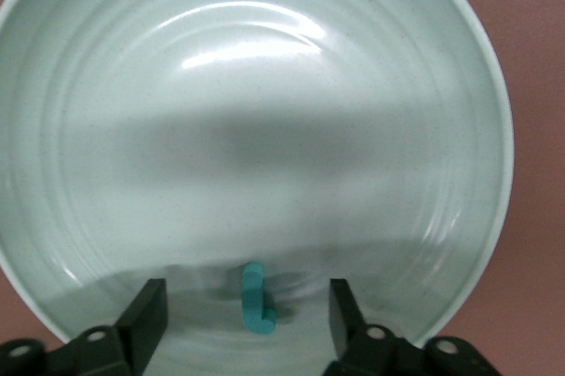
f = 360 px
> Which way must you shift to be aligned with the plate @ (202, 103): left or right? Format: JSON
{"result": "left"}
